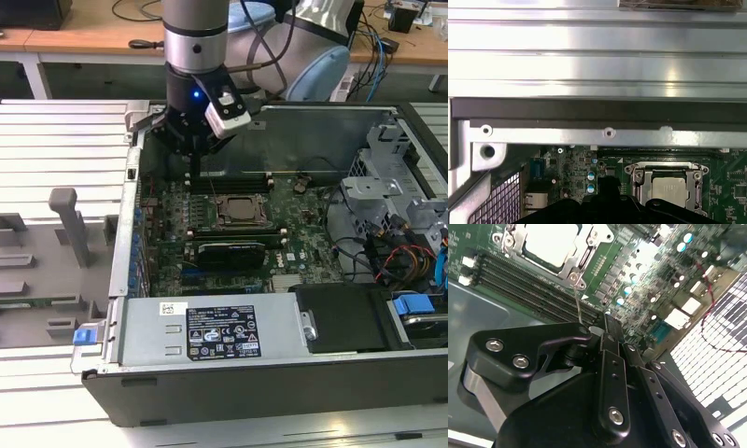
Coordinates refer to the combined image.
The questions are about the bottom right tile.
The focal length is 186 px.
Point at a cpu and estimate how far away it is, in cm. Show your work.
Position in the image: (549, 242)
Edges: (525, 245), (571, 245)
Apparent size = 571 - 525 = 46 px
True size: about 4.5 cm
Depth = focal length * true size / apparent size = 186 * 4.5 / 46 = 18.2 cm
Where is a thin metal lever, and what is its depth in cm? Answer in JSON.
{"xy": [576, 299], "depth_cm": 21.6}
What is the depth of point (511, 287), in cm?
20.6
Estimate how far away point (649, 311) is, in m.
0.225
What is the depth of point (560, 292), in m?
0.211
